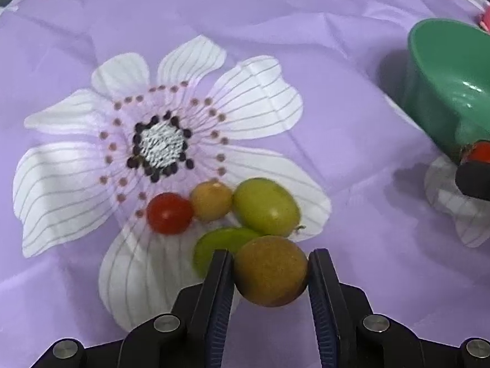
Input: If a sideways scanning beam hits the brownish-green round fruit at (x=270, y=264) after the red fruit at (x=168, y=214), is it travelling toward the left or right?
Output: right
Input: Suppose someone exchanges the positions of the brownish-green round fruit at (x=270, y=264) and the red fruit at (x=168, y=214); where would the brownish-green round fruit at (x=270, y=264) sit relative to the red fruit at (x=168, y=214) in the photo, left or right?
Output: left
Input: If a sonar at the camera pinged, whose echo would come back last, the brownish-green round fruit at (x=270, y=264) or the red fruit at (x=168, y=214)?
Output: the red fruit
